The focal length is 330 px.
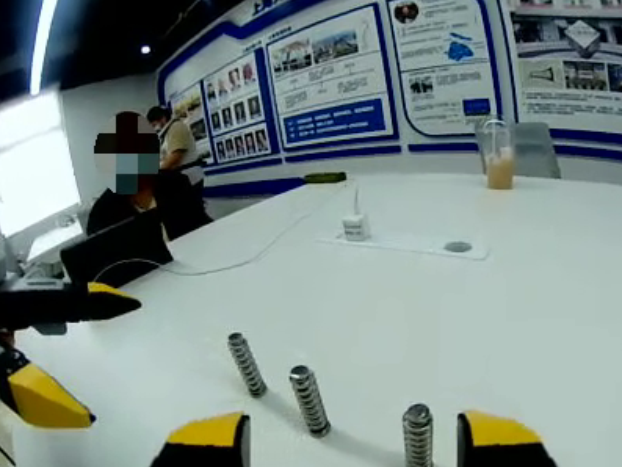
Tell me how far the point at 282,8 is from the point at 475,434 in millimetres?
3186

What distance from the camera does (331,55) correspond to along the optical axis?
2.349 metres

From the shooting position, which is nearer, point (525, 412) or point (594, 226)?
point (525, 412)

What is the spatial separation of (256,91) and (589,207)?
10.031 ft

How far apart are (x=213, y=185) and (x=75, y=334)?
3824 mm

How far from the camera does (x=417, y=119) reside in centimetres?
211.7

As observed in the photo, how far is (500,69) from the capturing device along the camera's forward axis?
1.606m

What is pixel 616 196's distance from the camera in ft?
1.755

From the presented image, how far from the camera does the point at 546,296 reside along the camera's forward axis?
27.7 centimetres

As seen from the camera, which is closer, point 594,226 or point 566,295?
point 566,295

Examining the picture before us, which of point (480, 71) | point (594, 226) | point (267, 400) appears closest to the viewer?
point (267, 400)

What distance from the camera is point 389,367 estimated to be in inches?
9.80

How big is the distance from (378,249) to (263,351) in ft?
0.836

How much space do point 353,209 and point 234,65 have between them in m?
3.043

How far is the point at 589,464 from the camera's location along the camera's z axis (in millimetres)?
103

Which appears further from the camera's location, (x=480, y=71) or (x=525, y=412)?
(x=480, y=71)

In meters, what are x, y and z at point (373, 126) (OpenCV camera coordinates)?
(0.453, -0.817, 2.362)

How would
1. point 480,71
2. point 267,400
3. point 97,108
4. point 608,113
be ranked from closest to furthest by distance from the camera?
point 267,400 < point 608,113 < point 480,71 < point 97,108

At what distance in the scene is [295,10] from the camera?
2392 millimetres

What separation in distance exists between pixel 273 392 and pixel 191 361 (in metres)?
0.114

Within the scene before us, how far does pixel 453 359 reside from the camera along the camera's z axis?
9.33 inches

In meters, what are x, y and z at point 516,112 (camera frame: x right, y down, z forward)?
(1.229, -0.789, 1.648)

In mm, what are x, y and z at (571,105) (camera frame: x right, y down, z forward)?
(1487, -813, 1388)
